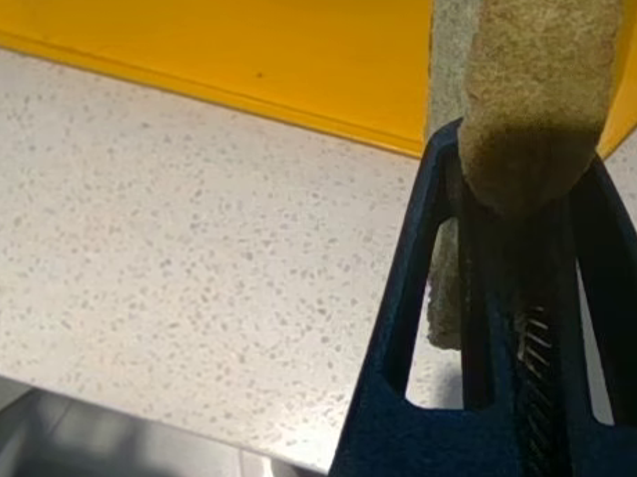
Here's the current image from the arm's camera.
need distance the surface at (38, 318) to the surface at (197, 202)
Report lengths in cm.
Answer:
10.3 cm.
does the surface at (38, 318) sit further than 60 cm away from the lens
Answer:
Nope.
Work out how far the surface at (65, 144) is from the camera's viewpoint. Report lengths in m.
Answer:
0.518 m.
